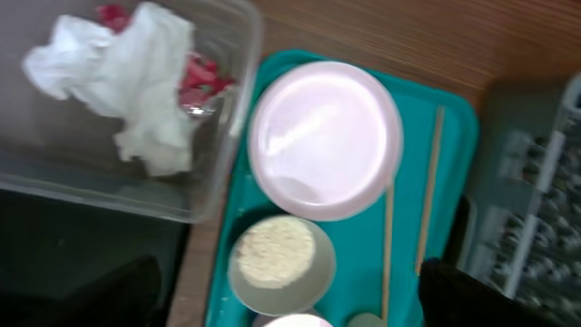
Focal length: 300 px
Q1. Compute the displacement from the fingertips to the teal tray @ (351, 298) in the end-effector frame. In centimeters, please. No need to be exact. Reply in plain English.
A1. Estimate: 8 centimeters to the right, 27 centimeters down and 21 centimeters forward.

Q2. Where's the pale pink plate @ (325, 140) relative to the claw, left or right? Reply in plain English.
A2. Right, I think.

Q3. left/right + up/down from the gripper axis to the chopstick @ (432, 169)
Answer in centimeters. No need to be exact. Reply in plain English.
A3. To line the gripper up with the chopstick @ (432, 169) in its own frame, it should move 19 centimeters to the right and 11 centimeters down.

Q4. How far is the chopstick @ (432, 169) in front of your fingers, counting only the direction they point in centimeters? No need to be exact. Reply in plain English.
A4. I'd say 29 centimeters.

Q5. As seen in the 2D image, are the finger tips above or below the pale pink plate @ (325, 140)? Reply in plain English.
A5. In the 2D image, the finger tips are below the pale pink plate @ (325, 140).

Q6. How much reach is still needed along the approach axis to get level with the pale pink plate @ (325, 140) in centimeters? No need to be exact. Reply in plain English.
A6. 27 centimeters or so.

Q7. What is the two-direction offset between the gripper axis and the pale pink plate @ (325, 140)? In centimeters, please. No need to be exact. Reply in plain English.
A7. To center the pale pink plate @ (325, 140) on the tool axis, the gripper moves 4 centimeters to the right and 6 centimeters down.

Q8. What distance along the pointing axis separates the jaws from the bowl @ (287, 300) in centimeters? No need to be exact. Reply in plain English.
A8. That'd be 18 centimeters.

